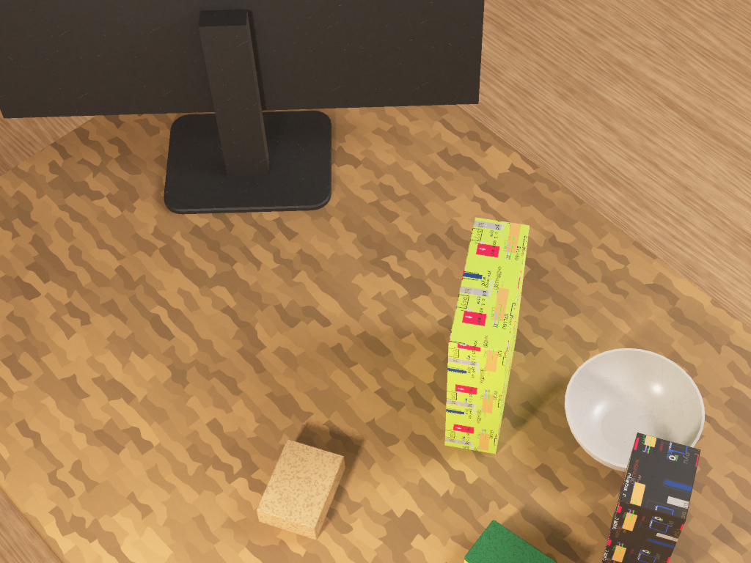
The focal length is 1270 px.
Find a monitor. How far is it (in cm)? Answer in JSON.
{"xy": [238, 80], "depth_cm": 153.5}
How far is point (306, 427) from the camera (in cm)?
147.7
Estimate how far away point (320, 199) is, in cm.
165.8
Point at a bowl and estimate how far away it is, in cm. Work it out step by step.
Position in the image: (631, 404)
Opposite edges: (570, 428), (694, 382)
Size in the image = √((694 - 570)² + (428 - 382)²) = 132 px
Actual size ≈ 15.0 cm
Distance from the camera = focal length × actual size / size in the image = 1270 × 15.0 / 132 = 144.3 cm
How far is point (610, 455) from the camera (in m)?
1.439
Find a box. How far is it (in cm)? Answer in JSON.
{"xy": [484, 334], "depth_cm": 128.1}
